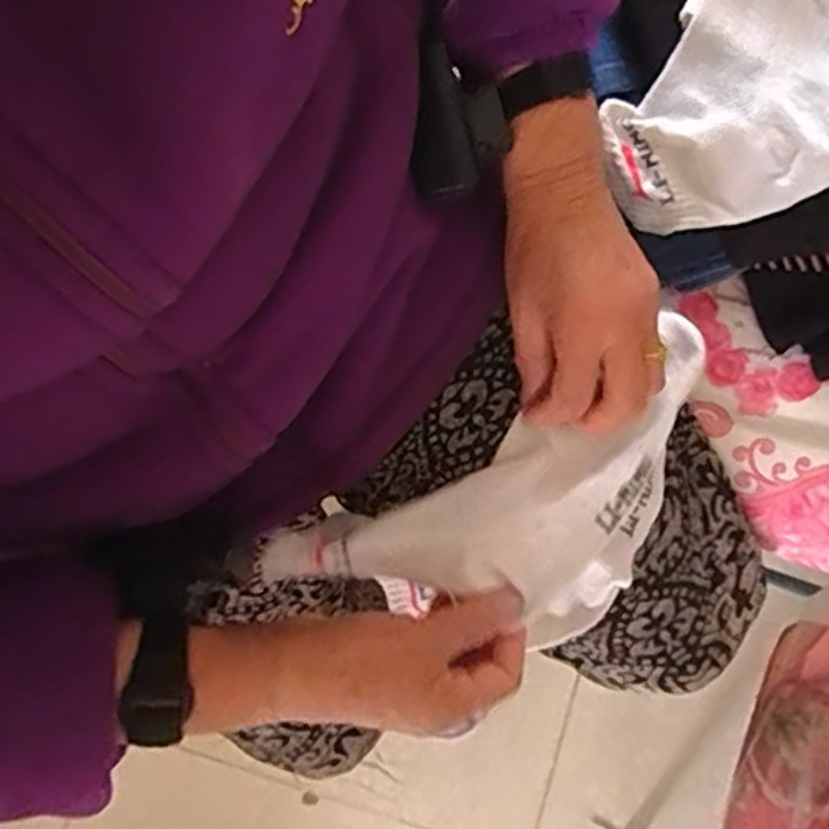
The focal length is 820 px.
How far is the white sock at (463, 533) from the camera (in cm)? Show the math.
Opposite edges: (265, 584), (700, 333)
Physical size: about 27.5 cm
Size in the image = sqrt((700 - 265)^2 + (584 - 333)^2) = 502 px
Depth = focal length * physical size / size in the image = 820 * 27.5 / 502 = 44.9 cm
